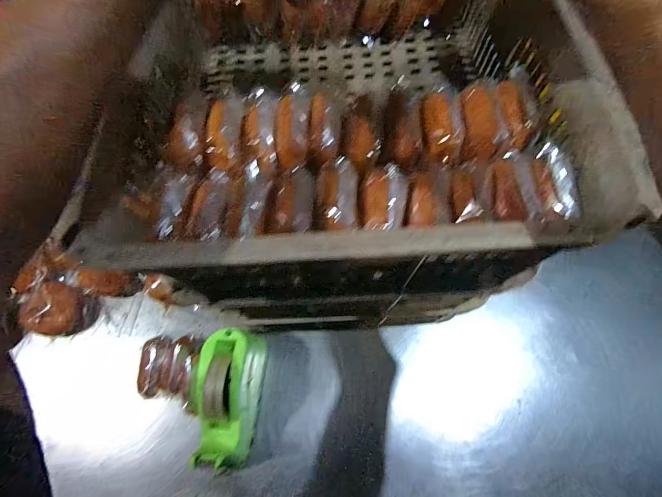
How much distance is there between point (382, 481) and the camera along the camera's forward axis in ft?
1.658

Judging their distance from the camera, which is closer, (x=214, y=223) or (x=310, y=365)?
(x=214, y=223)

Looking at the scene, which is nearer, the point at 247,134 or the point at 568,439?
the point at 247,134

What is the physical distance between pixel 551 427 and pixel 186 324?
0.655 metres

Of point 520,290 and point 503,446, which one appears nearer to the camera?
point 503,446

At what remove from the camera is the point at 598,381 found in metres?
0.523

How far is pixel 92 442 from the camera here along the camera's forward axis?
0.555 meters

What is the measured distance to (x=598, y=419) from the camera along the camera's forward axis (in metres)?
0.510

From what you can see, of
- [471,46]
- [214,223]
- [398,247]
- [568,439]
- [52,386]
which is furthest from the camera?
[52,386]

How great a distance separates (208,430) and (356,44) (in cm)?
61.0

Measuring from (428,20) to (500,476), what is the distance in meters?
0.706

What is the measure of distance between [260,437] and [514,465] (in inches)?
16.41

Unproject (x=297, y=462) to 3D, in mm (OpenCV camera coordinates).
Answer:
(-54, 343, 517)

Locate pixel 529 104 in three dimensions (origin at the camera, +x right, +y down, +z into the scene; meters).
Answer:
(0.192, -0.139, 0.312)

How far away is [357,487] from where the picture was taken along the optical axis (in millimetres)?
504

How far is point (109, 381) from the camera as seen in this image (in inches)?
23.29

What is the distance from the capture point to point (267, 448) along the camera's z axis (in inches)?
20.61

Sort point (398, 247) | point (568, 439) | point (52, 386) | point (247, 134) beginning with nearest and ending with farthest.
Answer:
1. point (398, 247)
2. point (247, 134)
3. point (568, 439)
4. point (52, 386)

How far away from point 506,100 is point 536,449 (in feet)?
1.780

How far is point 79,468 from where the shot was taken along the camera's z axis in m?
0.535

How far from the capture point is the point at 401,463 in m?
0.513

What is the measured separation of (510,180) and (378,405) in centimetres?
42.8

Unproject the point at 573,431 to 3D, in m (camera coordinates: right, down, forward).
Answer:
(0.392, 0.296, 0.522)
